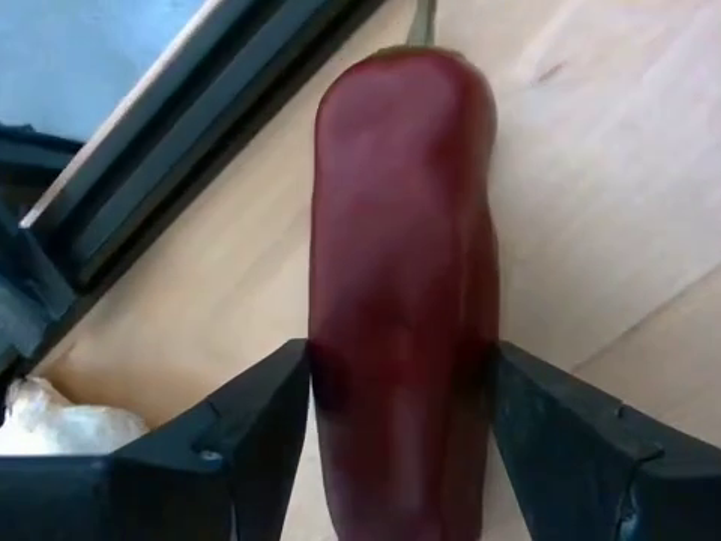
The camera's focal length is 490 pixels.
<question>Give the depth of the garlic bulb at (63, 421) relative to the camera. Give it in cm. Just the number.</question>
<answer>12.4</answer>
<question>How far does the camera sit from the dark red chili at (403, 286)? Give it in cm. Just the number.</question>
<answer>9.8</answer>
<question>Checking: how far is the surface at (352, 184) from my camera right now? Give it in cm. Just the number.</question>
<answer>10.0</answer>
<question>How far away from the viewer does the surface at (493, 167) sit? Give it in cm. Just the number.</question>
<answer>11.7</answer>
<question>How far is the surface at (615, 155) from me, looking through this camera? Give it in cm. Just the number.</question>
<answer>11.0</answer>
